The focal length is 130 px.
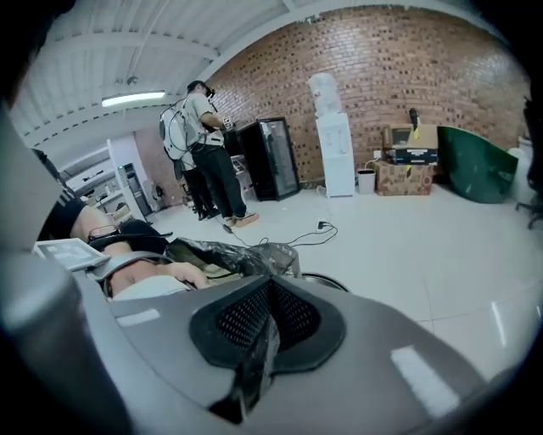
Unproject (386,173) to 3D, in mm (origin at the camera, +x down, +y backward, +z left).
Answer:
(-385, -970, -1116)

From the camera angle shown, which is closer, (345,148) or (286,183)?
(345,148)

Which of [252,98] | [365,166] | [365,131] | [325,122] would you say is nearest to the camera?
[325,122]

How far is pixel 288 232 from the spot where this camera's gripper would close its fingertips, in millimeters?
923

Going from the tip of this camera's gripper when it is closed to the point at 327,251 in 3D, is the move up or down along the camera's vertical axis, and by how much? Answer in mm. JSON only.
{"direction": "down", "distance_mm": 180}

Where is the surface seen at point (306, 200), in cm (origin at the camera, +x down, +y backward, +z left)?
(-15.7, -149.8, -41.5)

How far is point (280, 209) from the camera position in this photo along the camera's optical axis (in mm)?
1454

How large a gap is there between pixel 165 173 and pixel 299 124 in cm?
459.3

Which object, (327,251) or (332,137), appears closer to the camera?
(327,251)

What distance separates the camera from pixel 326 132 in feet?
3.514

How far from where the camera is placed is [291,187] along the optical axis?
70.38 inches

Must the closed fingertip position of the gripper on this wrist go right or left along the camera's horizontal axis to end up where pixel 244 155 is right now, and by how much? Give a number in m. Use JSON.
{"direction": "left", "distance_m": 0.375}

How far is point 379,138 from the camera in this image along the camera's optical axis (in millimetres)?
1114

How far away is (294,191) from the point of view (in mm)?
1805

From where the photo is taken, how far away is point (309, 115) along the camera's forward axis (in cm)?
136.6

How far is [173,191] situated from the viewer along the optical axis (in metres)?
3.922

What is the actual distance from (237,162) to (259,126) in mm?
714

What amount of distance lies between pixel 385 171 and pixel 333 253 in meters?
1.022

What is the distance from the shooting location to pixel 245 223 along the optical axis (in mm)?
1332

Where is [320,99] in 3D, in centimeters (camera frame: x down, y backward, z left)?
(-111.9, -96.9, -47.5)

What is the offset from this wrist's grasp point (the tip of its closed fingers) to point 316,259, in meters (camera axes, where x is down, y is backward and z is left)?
(0.214, -0.582, -0.264)

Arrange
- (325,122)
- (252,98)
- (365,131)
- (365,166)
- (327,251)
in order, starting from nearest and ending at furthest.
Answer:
(327,251), (325,122), (365,131), (365,166), (252,98)

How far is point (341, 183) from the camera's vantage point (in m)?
1.241

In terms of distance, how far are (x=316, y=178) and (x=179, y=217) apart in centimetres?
287.1

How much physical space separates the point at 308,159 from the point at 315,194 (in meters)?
0.531

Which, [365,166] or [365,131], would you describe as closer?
[365,131]

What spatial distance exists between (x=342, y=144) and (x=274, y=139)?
2.679 feet
